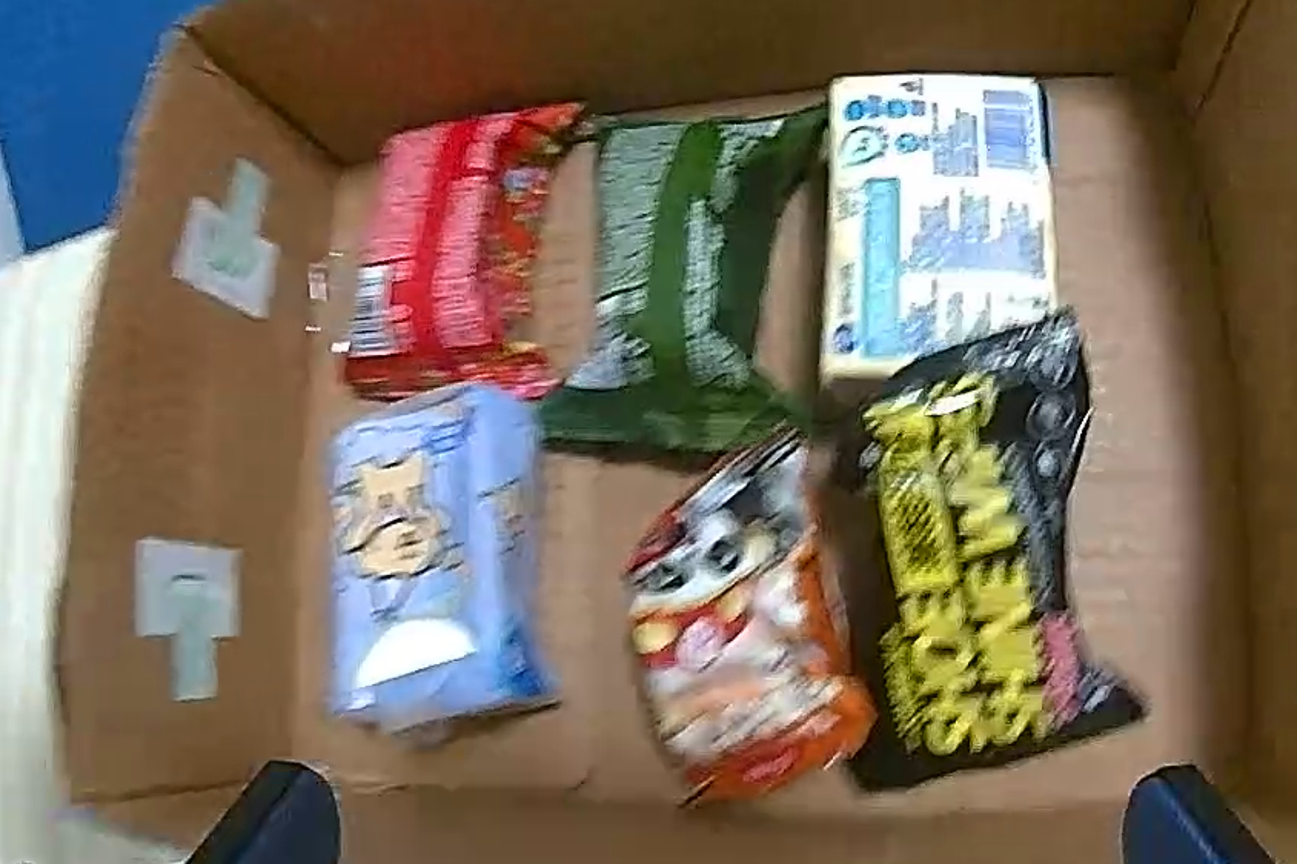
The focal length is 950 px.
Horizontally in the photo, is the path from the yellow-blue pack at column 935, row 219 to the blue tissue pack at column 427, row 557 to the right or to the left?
left
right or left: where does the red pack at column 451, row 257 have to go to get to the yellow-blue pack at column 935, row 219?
right
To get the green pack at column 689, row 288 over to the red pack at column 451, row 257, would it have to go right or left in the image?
left
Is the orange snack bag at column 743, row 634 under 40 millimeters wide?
no
